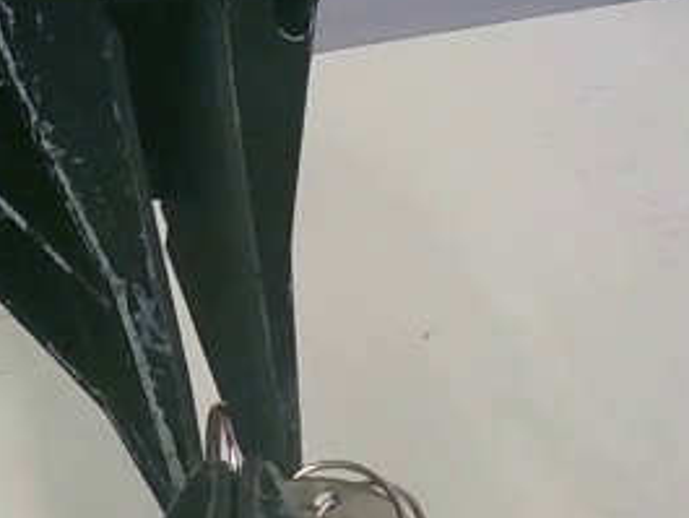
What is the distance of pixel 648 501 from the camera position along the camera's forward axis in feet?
1.535

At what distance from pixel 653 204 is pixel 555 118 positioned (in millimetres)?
101

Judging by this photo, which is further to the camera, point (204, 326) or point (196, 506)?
point (204, 326)

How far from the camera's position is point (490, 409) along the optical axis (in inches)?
19.81

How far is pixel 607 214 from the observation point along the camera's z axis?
629 millimetres

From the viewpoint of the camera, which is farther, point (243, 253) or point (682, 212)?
point (682, 212)

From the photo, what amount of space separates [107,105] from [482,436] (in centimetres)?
37.1

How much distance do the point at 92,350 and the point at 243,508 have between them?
7.0 cm

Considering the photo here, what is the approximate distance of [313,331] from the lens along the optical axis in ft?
1.760

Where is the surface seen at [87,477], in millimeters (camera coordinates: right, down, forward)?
(-119, 100, 452)

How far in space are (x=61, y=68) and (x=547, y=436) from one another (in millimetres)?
388

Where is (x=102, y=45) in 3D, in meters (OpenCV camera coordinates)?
(-0.035, -0.031, 0.148)

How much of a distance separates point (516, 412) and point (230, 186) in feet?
1.205

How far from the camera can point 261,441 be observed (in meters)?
0.167

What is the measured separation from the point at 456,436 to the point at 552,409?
52 mm

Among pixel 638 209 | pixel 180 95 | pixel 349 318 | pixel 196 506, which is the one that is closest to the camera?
pixel 196 506

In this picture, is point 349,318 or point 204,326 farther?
point 349,318

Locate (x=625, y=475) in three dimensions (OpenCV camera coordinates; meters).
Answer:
(0.130, 0.101, 0.479)

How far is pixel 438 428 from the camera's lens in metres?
0.492

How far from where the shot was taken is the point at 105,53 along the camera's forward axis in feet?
0.487

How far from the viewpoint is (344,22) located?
0.841m

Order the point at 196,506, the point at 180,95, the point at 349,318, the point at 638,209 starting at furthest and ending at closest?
the point at 638,209
the point at 349,318
the point at 180,95
the point at 196,506

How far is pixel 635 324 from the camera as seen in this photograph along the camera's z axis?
21.98 inches
